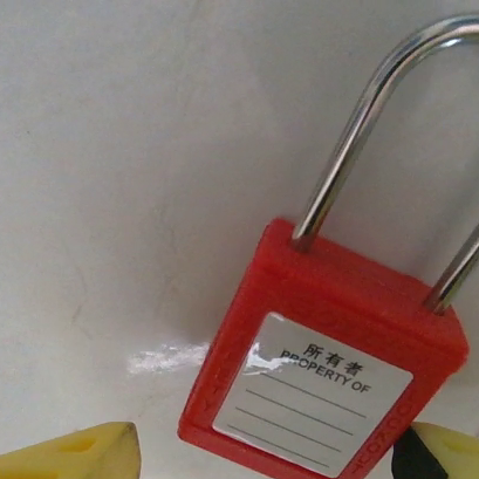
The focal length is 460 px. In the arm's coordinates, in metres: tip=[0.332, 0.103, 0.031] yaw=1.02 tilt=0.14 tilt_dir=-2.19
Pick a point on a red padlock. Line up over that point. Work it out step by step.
Red padlock: at (326, 365)
Going straight down, the gripper lands at: (268, 445)
Gap right in the image ~ 0.010 m
Gap up in the image ~ 0.024 m
Image right, in the arm's axes = (cos(yaw), sin(yaw)) = (cos(1.02), sin(1.02)) = (0.523, 0.852)
Image up, in the arm's axes = (-sin(yaw), cos(yaw)) = (-0.852, 0.523)
Move = gap right * image right + gap up * image up = 0.010 * (0.523, 0.852) + 0.024 * (-0.852, 0.523) = (-0.015, 0.021) m
New position = tip + move = (0.332, 0.103) + (-0.015, 0.021) = (0.317, 0.124) m
Length of the move = sqrt((-0.015)**2 + 0.021**2) = 0.026 m
Already lined up (within 0.02 m)? 0.026 >= 0.02, so no
